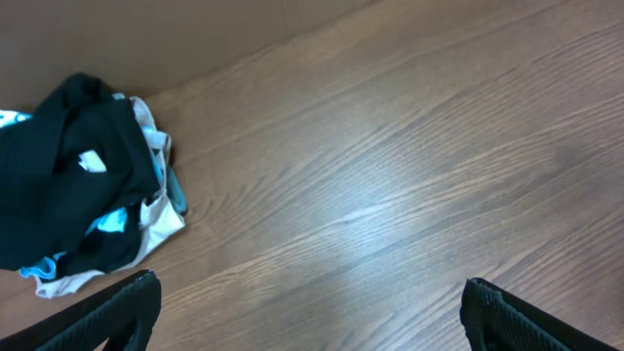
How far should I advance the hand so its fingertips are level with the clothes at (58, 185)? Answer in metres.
~0.278 metres
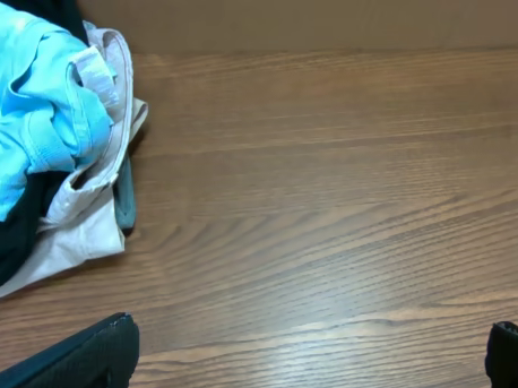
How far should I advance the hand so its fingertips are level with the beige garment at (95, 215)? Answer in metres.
~0.203 metres
